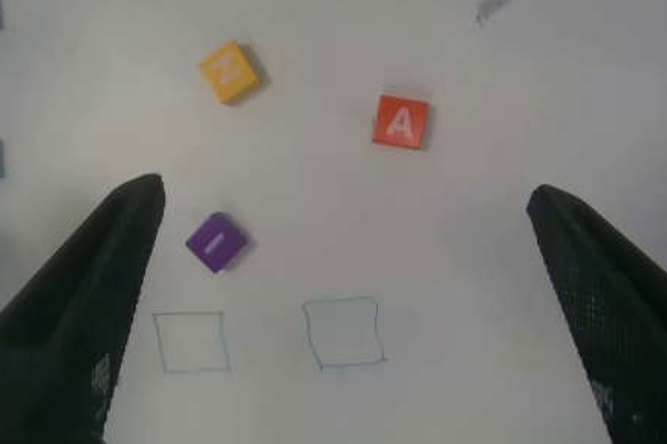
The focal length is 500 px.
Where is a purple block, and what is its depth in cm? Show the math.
Position in the image: (216, 242)
Edges: (200, 258), (233, 225)
Size in pixels = sqrt((233 - 200)**2 + (258 - 225)**2) = 47 px
Physical size ~ 3.1 cm
Depth = focal length * physical size / size in pixels = 500 * 3.1 / 47 = 33.0 cm
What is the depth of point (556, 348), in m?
0.33
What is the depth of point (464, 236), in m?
0.33
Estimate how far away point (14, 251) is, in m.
0.37
